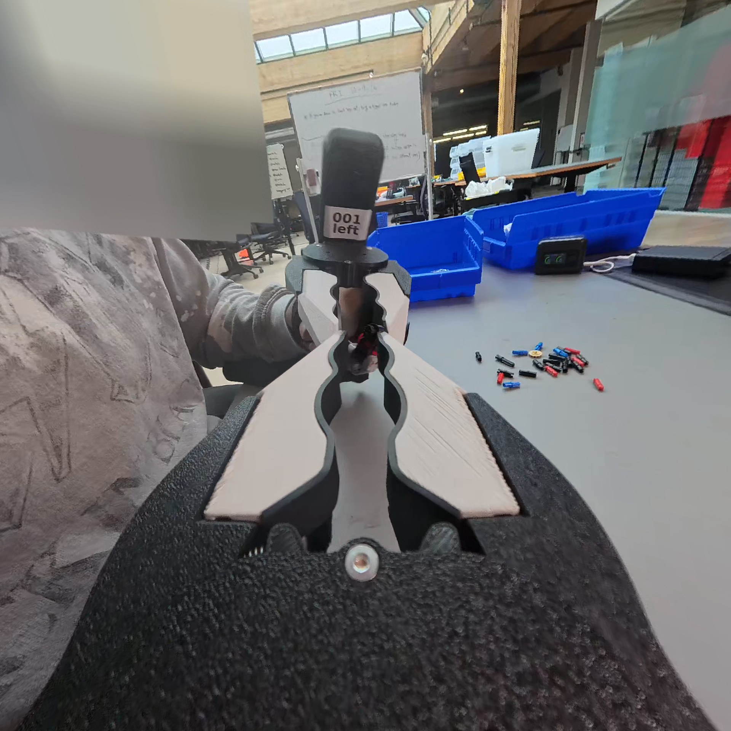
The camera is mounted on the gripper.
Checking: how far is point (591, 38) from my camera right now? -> About 471.4 cm
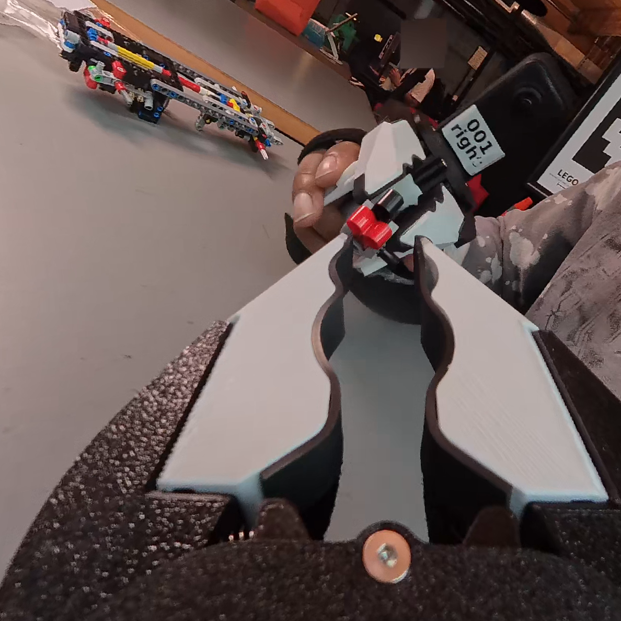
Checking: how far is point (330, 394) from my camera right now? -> About 8.0 cm
